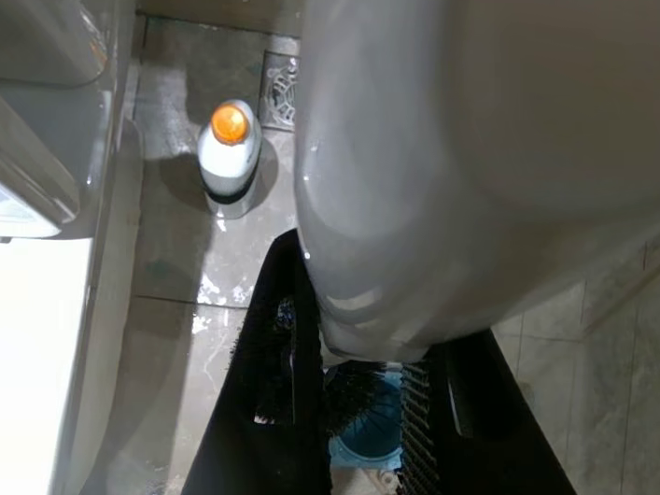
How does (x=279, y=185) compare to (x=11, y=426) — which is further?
(x=279, y=185)

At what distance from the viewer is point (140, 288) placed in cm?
76.3

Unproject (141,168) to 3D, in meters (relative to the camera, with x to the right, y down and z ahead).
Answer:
(-0.246, -0.103, 0.782)

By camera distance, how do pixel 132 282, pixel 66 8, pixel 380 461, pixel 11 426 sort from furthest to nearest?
pixel 132 282 → pixel 380 461 → pixel 11 426 → pixel 66 8

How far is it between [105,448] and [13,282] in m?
0.46

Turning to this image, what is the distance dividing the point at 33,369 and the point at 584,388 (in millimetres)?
711

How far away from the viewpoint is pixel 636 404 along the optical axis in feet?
2.73

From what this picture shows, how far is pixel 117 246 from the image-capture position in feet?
2.28

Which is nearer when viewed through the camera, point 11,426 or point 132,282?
point 11,426

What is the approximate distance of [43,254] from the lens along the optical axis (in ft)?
1.15

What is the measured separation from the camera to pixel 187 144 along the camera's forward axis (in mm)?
794

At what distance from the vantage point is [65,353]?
1.151 ft

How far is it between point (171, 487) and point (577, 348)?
0.56 m

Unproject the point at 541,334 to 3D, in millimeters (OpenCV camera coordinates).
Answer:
(281, 116, 816)

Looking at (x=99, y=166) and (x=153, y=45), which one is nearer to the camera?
(x=99, y=166)

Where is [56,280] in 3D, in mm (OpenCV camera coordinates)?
(-162, 19, 351)

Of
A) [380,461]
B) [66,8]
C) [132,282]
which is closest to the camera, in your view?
[66,8]

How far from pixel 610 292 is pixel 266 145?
509mm

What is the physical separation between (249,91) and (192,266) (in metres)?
0.25

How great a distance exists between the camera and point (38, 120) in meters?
0.32

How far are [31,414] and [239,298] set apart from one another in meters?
0.45

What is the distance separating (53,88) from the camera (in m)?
0.33

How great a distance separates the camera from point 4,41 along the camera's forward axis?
25.9 centimetres
